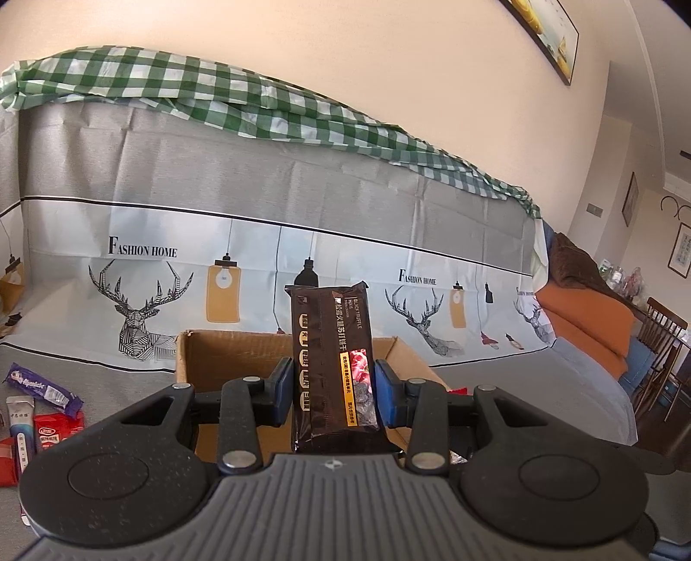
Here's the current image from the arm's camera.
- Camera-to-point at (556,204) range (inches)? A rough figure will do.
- approx. 56 in
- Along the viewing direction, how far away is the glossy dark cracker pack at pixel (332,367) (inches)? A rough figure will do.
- approx. 5 in
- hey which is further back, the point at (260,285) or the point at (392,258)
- the point at (392,258)
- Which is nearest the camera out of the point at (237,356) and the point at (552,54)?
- the point at (237,356)
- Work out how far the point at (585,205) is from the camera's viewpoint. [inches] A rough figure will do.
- approx. 88 in
